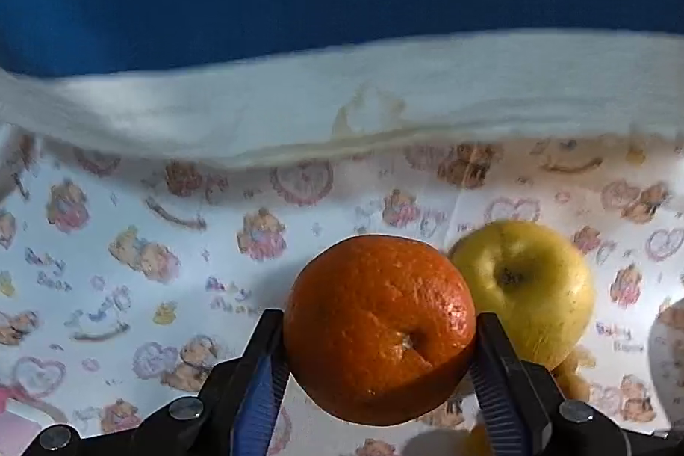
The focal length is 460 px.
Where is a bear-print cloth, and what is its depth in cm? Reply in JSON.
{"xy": [93, 282], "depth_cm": 25.4}
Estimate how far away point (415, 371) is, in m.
0.098
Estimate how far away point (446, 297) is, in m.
0.105
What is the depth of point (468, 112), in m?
0.177
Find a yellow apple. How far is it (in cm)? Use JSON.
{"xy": [525, 272], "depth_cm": 20.9}
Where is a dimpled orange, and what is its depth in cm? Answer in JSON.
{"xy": [379, 319], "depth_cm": 9.8}
